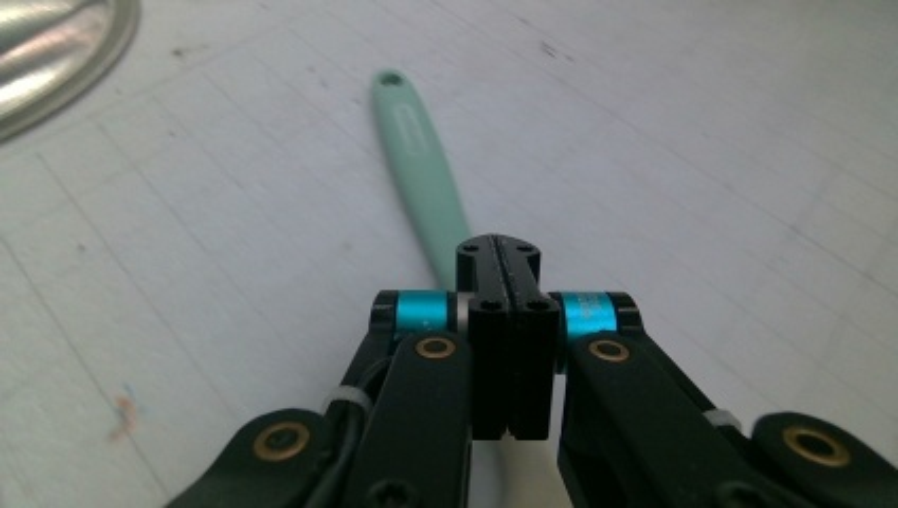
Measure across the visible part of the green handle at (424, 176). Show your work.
Actual span ≈ 1.7 cm
Edge pixels: (400, 187), (447, 168)
Span in the image = sqrt((447 - 400)^2 + (187 - 168)^2) = 51 px
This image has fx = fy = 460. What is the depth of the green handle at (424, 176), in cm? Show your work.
Depth = focal length * actual span / span in the image = 460 * 1.7 / 51 = 15.3 cm
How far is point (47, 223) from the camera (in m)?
0.134
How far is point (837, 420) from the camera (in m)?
0.119
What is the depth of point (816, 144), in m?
0.170
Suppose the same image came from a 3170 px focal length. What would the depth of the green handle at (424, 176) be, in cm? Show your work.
Depth = focal length * actual span / span in the image = 3170 * 1.7 / 51 = 105.7 cm
